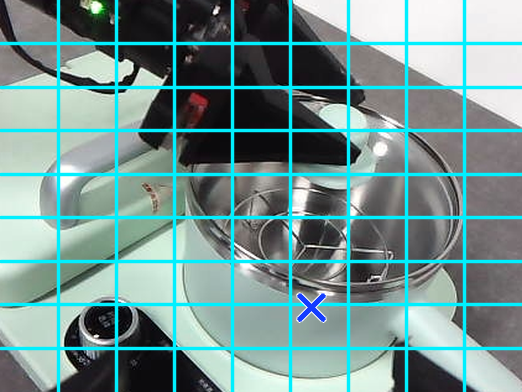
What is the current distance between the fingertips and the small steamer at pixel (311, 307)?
Approx. 161 mm.

